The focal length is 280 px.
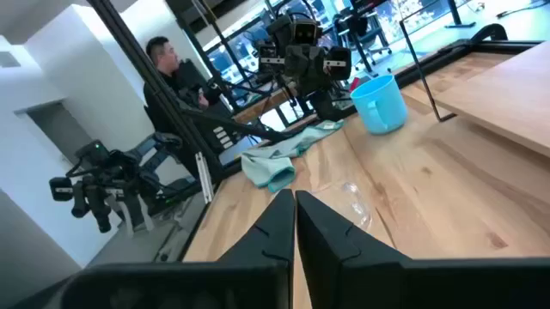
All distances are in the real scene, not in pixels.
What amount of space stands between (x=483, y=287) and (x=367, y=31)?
452.4 cm

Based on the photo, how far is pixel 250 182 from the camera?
0.69 m

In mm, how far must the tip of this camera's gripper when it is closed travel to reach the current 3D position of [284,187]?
461

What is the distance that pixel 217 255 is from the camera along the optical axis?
0.47 m

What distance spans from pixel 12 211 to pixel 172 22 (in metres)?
2.92

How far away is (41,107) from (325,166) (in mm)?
4493

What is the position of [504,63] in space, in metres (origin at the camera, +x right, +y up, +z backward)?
(0.355, 0.138, -0.424)

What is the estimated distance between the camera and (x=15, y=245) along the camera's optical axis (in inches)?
122.69

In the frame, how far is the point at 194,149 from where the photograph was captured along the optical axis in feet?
2.58

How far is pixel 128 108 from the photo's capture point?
3.83m

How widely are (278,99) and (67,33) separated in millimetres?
3516

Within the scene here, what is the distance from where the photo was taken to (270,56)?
0.56 m

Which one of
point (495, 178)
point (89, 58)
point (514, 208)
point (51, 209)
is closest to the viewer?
point (514, 208)

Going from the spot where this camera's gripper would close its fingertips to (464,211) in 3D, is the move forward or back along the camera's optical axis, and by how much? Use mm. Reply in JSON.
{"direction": "forward", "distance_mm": 183}

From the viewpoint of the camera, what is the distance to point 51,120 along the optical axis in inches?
146.42

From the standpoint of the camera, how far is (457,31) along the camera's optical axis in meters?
3.48

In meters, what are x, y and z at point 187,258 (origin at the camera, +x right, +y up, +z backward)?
(-0.158, -0.194, -0.513)

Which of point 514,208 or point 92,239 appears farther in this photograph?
point 92,239

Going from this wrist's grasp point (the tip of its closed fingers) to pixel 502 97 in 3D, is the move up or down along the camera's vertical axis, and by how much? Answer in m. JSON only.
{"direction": "up", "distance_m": 0.091}

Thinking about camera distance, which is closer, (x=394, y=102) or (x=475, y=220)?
(x=475, y=220)

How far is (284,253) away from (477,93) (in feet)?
1.47

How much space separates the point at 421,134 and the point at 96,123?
4.43 meters

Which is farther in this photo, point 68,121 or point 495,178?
point 68,121

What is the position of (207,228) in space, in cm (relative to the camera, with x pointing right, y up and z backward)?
(-13.8, -15.7, -58.6)

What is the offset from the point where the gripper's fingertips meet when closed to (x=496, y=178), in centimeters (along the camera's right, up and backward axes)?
(23.6, -0.9, -19.7)

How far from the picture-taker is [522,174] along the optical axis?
0.29m

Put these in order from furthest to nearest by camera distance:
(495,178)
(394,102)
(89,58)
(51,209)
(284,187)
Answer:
(89,58), (51,209), (284,187), (394,102), (495,178)
